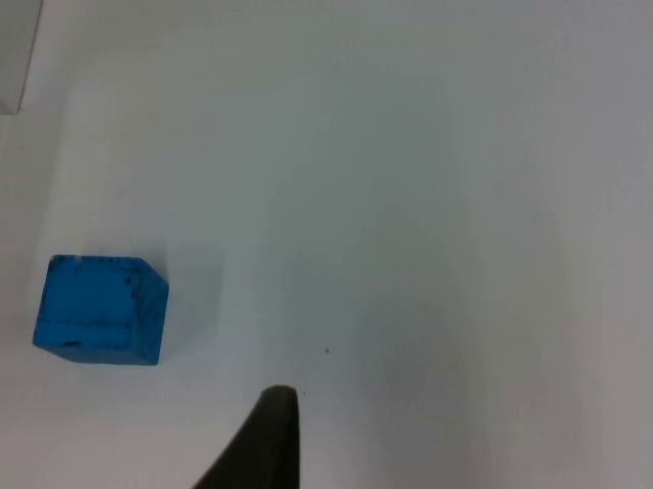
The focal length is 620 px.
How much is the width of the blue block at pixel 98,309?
Roughly 6.8 centimeters.
